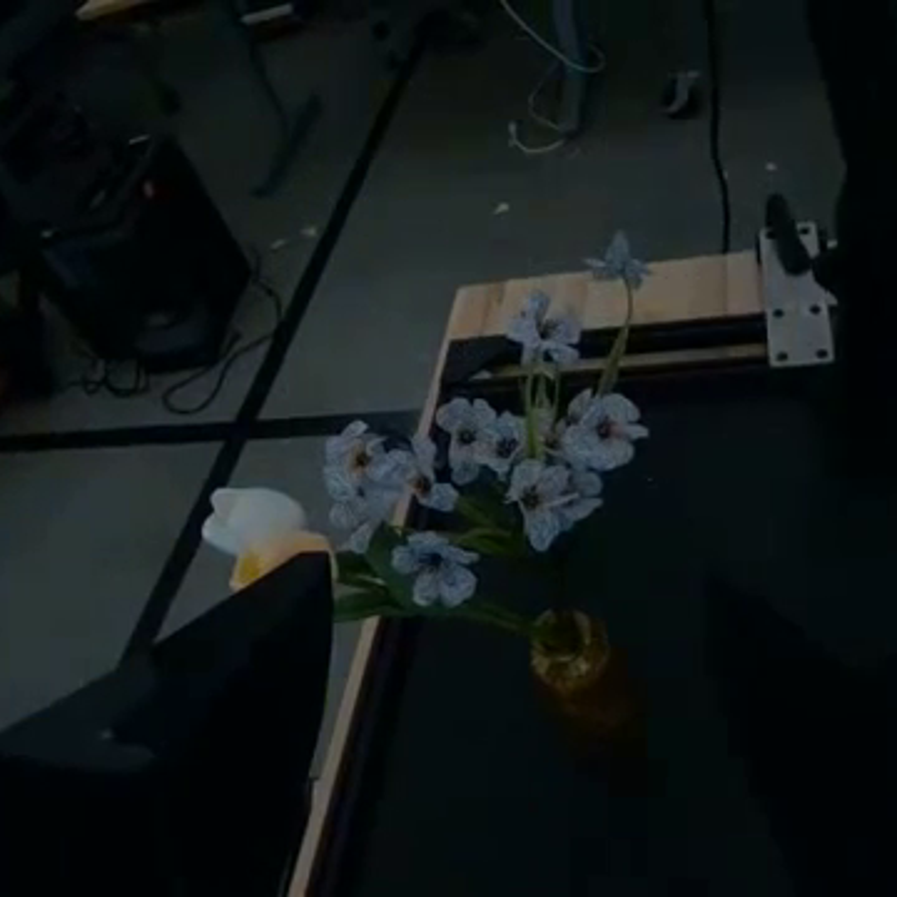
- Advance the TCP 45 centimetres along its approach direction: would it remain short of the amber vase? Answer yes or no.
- no
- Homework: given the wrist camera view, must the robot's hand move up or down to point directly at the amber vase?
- down
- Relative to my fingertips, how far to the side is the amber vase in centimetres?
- right by 6.5 centimetres
